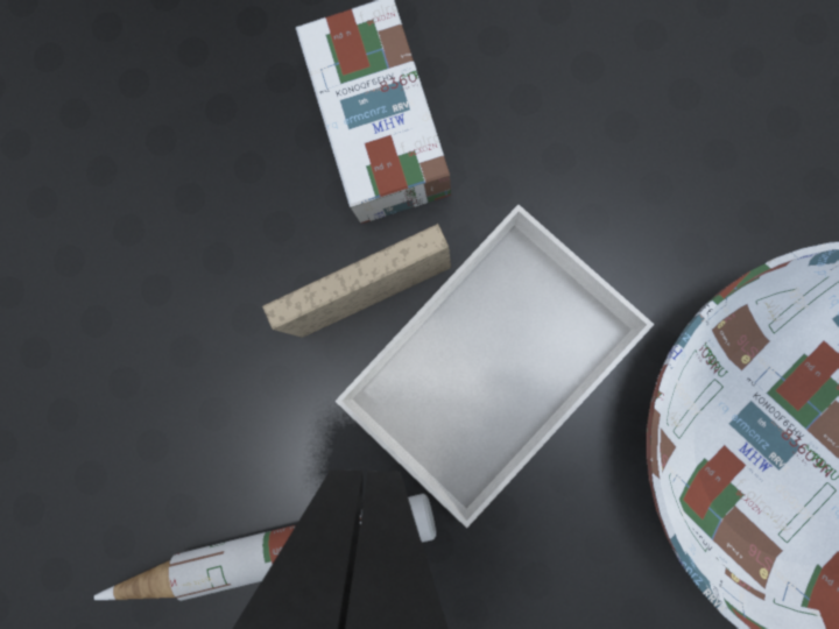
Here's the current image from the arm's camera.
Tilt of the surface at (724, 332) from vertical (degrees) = 45
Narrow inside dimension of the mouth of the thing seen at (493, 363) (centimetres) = 6.0
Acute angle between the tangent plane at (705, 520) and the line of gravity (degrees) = 50
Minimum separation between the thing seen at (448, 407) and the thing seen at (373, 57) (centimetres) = 2.5
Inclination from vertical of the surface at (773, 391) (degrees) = 90
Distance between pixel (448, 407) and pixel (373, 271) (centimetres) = 6.7
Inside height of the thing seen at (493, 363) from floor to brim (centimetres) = 2.4
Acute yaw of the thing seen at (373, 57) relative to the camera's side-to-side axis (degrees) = 73
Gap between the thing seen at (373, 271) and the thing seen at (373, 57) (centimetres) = 1.9
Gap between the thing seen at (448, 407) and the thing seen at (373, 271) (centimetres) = 0.5
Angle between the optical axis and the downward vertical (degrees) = 7
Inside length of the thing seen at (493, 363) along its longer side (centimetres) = 9.2
